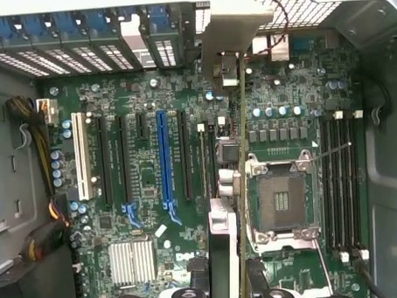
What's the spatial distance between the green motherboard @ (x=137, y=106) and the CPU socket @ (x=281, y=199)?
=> about 174mm
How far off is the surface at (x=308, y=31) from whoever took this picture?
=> about 325mm
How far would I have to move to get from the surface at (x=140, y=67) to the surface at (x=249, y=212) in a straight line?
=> about 180mm
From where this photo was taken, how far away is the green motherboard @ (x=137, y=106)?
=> about 349mm
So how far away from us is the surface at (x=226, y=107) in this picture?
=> about 349mm
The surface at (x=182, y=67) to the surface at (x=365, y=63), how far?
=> about 183mm
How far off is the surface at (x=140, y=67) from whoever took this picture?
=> about 337mm
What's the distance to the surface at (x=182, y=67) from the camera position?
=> about 348mm
